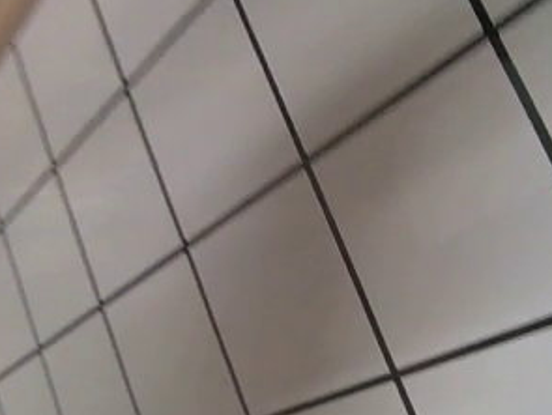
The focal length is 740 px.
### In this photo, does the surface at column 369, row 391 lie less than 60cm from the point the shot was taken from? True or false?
true

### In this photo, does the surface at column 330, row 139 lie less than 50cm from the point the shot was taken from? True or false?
true

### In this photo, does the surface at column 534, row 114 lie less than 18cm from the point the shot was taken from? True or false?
false

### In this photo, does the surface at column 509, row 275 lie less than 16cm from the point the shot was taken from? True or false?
false

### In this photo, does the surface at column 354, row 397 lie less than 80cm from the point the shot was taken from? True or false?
true

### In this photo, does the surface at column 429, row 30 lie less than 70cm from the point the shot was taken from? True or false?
true

